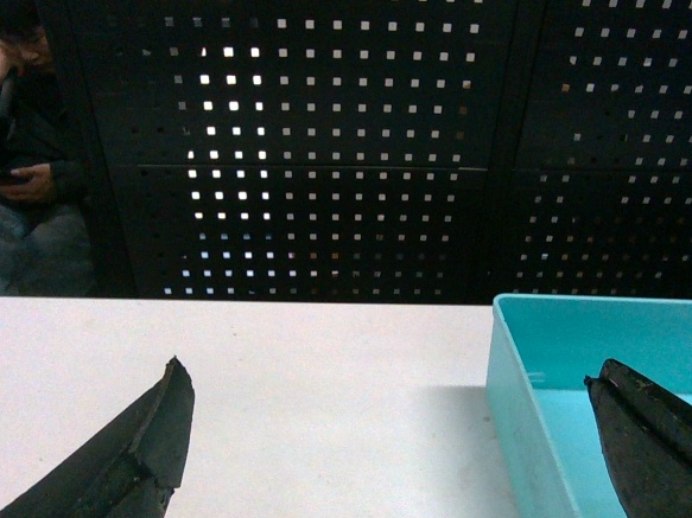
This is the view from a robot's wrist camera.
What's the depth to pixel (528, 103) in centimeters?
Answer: Pixel (528, 103) sits about 70.8 centimetres away.
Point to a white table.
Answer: (319, 396)
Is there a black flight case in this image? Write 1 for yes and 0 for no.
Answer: 0
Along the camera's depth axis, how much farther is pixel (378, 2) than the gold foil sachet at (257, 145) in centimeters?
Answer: I can't see the gold foil sachet here.
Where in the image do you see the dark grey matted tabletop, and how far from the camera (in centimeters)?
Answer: No dark grey matted tabletop in view, so I can't say.
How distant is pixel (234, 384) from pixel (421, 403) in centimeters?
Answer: ~17.1 centimetres
